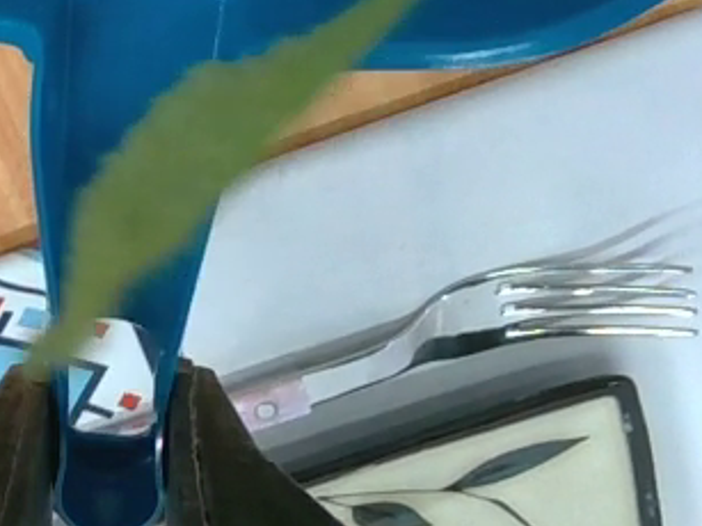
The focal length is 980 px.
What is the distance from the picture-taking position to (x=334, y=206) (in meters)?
0.257

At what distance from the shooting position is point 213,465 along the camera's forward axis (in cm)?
10.1

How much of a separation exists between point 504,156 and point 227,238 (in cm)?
7.2

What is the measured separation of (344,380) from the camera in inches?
10.97

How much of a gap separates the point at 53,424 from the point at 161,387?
1.4cm

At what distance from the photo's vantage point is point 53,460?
0.113 metres

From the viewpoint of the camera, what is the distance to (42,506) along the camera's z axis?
0.098 metres

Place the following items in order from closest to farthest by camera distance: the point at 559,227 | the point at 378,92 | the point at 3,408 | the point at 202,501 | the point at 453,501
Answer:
the point at 202,501, the point at 3,408, the point at 378,92, the point at 559,227, the point at 453,501

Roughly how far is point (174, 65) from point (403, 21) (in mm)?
24

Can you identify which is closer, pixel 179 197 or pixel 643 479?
pixel 179 197

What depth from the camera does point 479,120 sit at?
10.15 inches

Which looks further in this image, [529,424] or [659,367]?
[659,367]

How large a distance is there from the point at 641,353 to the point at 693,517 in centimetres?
7.1

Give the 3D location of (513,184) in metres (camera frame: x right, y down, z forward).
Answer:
(0.039, -0.020, 0.269)

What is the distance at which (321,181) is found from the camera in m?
0.252

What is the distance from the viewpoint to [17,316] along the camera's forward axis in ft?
0.790

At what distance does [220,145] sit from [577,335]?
0.660ft

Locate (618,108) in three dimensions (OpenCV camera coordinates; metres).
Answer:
(0.064, -0.038, 0.268)

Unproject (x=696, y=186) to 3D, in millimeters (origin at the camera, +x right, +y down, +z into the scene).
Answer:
(87, -20, 285)

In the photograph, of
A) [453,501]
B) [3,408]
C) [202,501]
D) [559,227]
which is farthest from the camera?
[453,501]

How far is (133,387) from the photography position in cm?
12.1

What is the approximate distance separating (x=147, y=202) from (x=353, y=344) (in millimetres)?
175
